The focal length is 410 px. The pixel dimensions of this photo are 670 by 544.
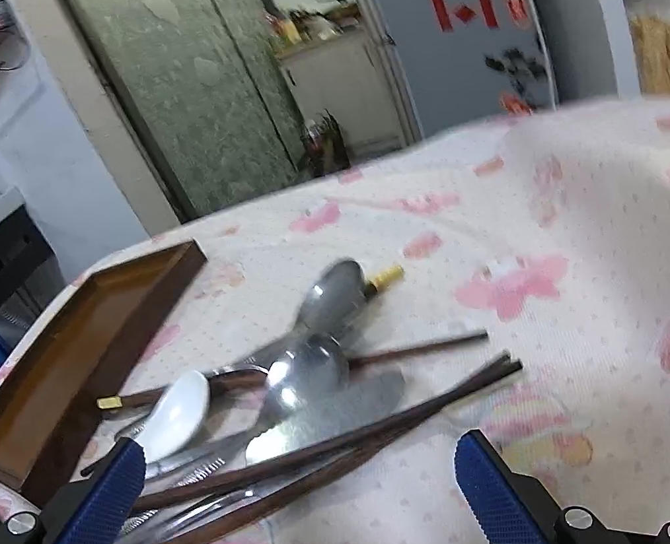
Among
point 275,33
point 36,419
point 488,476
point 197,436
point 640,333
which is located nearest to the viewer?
point 488,476

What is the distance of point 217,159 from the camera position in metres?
1.39

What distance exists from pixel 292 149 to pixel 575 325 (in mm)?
2063

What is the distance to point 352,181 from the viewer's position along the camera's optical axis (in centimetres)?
42.2

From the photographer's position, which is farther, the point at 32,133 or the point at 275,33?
the point at 275,33

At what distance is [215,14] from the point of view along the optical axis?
1.56 m

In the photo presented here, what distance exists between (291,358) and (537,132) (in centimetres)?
24.8

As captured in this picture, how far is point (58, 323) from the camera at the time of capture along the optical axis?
37.6cm

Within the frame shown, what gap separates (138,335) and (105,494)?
0.787 feet

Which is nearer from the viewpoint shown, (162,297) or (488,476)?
(488,476)

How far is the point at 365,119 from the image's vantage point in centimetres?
220.8

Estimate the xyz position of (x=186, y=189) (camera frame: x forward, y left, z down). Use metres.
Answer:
(1.188, 0.456, -0.266)

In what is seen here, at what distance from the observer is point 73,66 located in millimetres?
756

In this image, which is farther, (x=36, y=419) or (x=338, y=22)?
(x=338, y=22)

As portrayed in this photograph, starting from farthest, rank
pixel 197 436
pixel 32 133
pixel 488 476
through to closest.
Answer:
pixel 32 133
pixel 197 436
pixel 488 476

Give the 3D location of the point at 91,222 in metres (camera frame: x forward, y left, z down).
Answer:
(0.954, 0.652, -0.152)

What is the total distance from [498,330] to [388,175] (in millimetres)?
247

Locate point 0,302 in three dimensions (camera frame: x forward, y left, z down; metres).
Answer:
(0.856, 0.938, 0.055)

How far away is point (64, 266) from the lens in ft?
3.51

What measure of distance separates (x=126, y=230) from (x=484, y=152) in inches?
35.32

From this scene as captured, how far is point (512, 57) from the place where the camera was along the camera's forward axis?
2.508 ft

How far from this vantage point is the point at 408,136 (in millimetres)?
950

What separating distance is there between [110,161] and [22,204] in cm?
40.0
